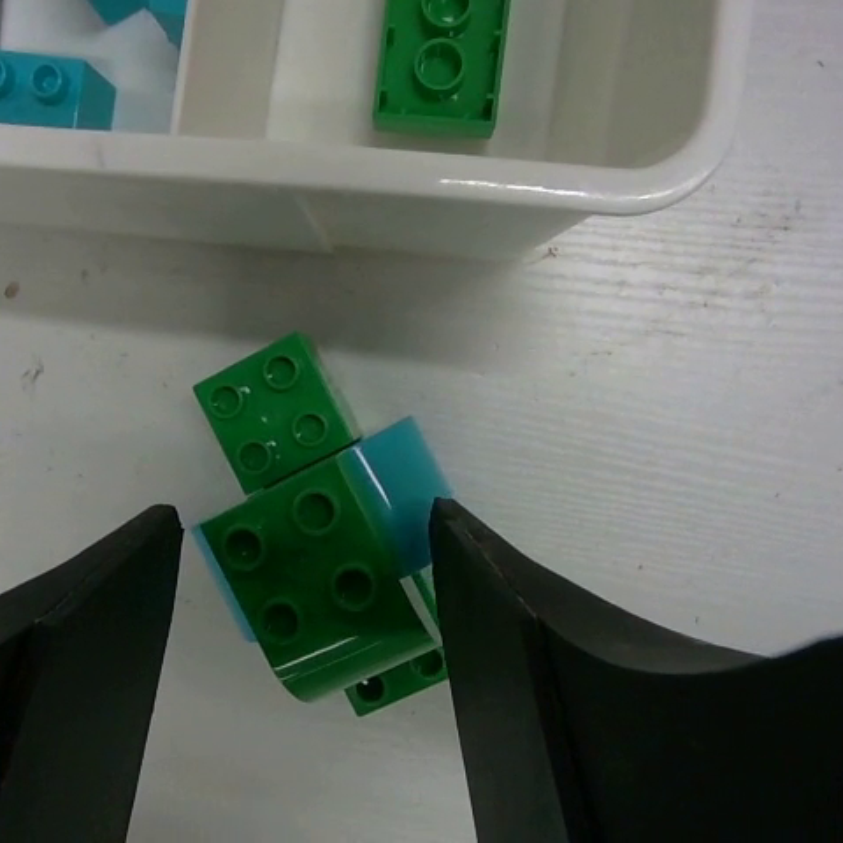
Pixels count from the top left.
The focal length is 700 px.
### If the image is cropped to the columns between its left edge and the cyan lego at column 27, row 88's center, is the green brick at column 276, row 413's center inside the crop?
No

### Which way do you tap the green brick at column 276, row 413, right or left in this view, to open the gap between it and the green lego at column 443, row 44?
Left

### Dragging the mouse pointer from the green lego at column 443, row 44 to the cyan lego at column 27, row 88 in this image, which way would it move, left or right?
Left

